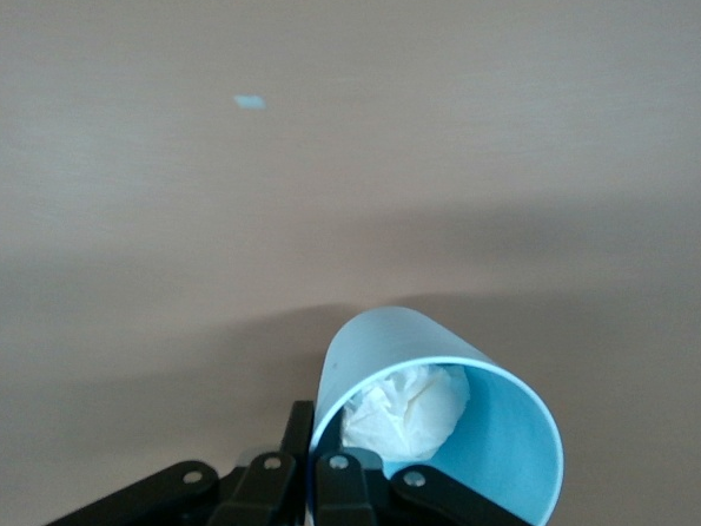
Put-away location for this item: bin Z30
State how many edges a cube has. 12 edges
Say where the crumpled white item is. The crumpled white item is inside the light blue cup.
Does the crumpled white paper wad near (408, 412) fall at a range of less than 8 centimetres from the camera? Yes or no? no
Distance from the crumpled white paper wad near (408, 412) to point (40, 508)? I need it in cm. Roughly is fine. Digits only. 22
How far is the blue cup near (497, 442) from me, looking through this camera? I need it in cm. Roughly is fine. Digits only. 17
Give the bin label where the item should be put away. Z30
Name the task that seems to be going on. Gripping and tilting a container
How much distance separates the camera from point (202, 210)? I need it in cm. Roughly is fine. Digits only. 23
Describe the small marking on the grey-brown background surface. It is a small, pale bluish, roughly rectangular patch.
